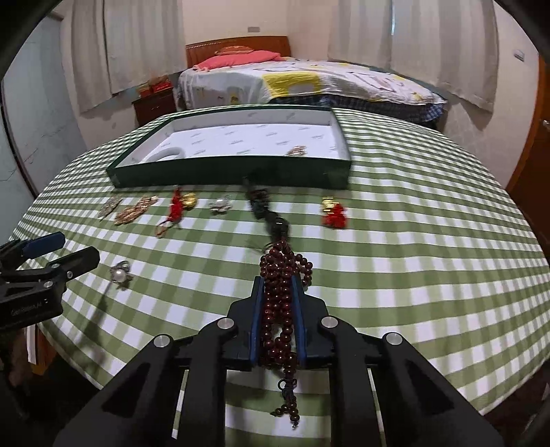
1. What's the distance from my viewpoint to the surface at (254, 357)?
6.1 centimetres.
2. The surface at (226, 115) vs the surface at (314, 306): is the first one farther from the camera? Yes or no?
Yes.
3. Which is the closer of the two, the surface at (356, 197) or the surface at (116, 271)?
The surface at (116, 271).
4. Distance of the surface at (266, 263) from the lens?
13.4 centimetres.
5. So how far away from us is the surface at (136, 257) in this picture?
16.1 centimetres.
